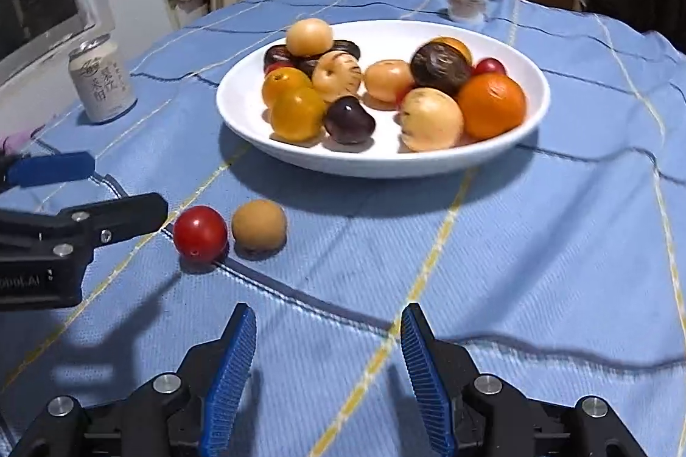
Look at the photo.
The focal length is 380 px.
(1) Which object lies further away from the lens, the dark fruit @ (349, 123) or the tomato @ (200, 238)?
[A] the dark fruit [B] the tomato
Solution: A
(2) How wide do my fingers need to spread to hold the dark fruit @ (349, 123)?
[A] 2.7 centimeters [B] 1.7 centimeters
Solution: A
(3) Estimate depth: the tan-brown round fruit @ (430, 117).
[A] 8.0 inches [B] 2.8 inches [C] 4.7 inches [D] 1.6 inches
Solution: A
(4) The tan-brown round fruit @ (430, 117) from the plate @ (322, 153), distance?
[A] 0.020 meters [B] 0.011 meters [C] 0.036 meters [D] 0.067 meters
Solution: D
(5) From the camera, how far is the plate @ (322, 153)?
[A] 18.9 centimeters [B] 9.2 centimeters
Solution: A
